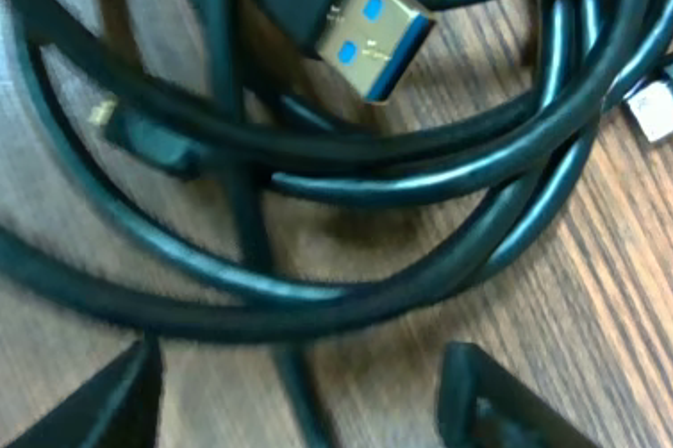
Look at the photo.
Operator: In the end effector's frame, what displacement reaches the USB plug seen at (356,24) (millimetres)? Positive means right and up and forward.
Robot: (6, 55, 6)
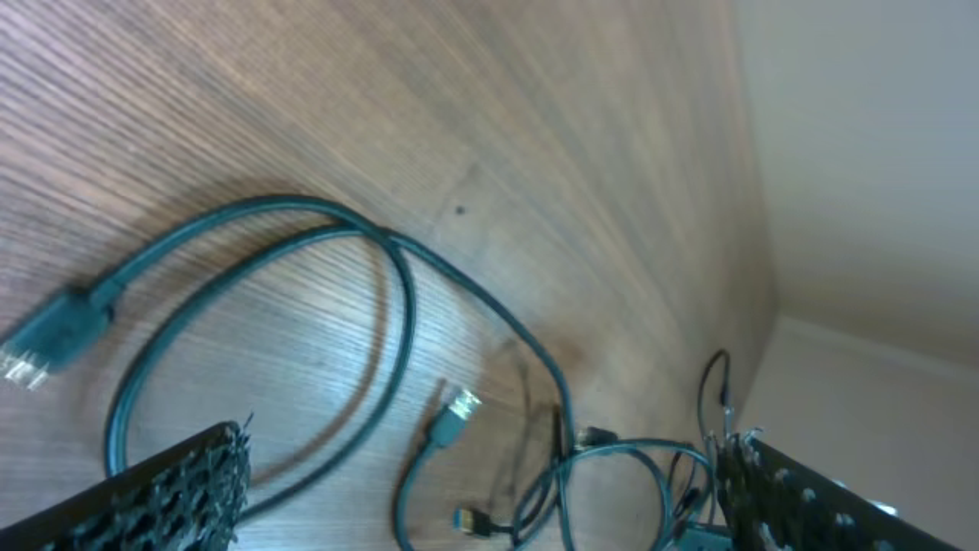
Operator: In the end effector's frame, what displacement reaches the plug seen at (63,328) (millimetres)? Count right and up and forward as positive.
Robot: (-117, 0, 44)
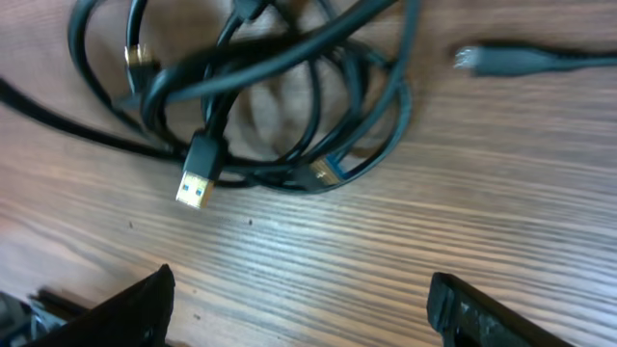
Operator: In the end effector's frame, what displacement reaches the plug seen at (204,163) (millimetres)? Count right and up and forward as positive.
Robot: (-41, 22, 44)
